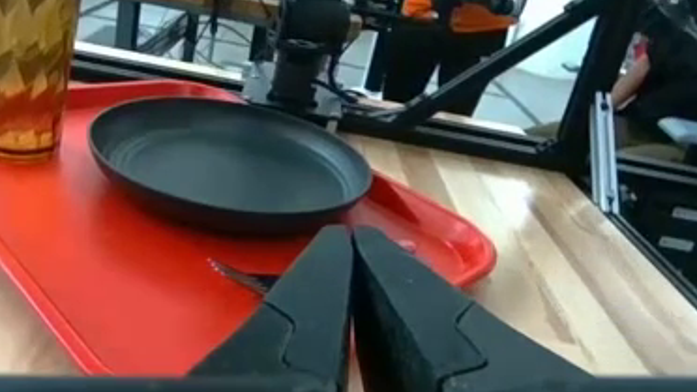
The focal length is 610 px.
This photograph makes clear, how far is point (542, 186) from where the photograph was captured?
0.748 m

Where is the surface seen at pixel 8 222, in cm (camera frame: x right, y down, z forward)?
(-24.4, 1.9, 41.8)

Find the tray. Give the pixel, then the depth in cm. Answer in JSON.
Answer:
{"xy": [34, 229], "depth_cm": 41.9}

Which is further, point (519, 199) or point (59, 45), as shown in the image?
point (519, 199)

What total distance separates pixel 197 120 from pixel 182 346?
1.048 ft

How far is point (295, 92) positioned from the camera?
0.748 metres

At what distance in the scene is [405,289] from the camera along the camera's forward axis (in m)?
0.081

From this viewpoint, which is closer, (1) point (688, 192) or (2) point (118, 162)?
(2) point (118, 162)

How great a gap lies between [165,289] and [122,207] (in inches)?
4.44

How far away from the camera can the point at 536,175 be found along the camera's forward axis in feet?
2.560

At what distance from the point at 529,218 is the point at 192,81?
46.1cm

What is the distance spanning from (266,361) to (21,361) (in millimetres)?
311

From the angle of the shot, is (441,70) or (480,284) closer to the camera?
(480,284)

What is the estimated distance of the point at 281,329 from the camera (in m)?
0.068

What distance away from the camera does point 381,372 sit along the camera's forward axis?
86 mm

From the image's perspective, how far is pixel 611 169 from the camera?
730 mm

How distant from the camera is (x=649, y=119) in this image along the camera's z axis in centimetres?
201.9

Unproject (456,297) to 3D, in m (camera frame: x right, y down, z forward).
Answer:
(0.013, 0.013, 0.079)
